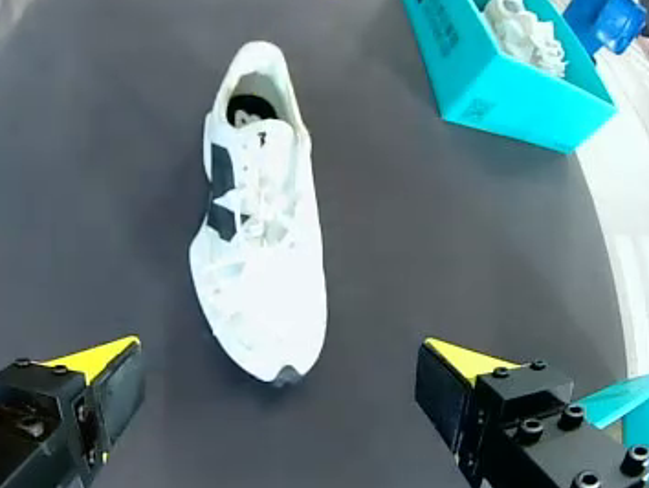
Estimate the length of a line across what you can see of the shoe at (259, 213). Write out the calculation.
Actual size ≈ 9.2 cm
Endpoints: (204, 218), (317, 209)
Size in the image = √((317 − 204)² + (218 − 209)²) = 113 px
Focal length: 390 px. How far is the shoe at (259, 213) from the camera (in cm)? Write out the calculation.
Depth = focal length × actual size / size in the image = 390 × 9.2 / 113 = 31.8 cm
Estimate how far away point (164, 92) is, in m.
0.427
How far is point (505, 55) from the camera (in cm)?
38.5
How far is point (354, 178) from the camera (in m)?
0.426
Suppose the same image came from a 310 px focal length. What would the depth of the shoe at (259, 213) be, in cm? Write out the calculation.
Depth = focal length × actual size / size in the image = 310 × 9.2 / 113 = 25.2 cm
